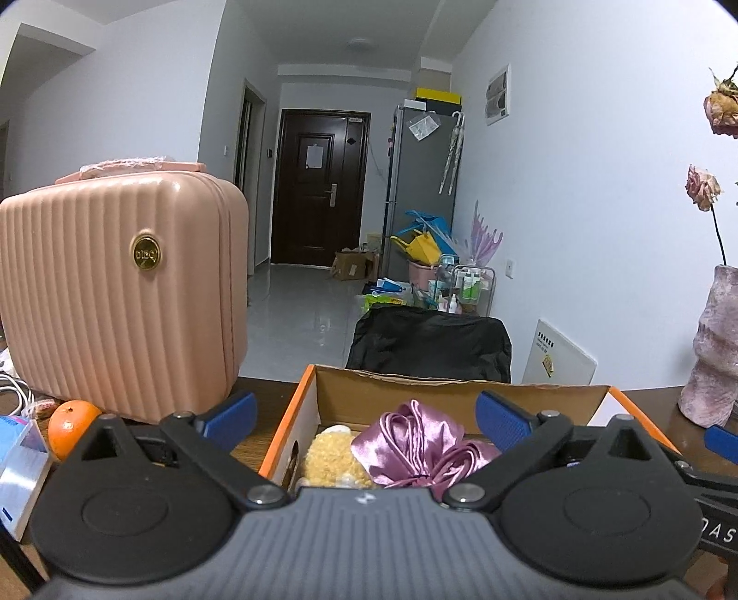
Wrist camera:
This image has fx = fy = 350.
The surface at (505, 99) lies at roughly 162.3 centimeters from the camera.
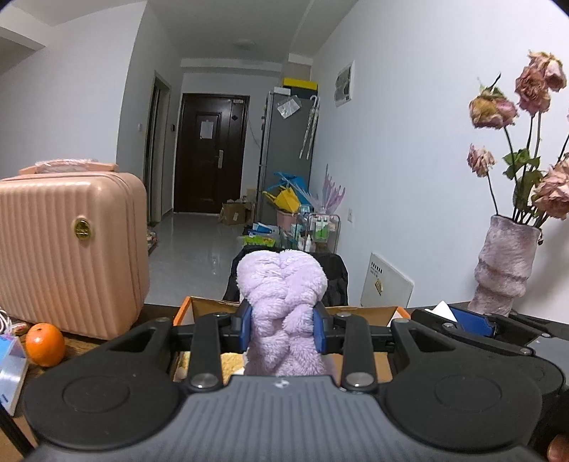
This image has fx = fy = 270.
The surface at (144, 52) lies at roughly 203.7 centimeters from the camera.
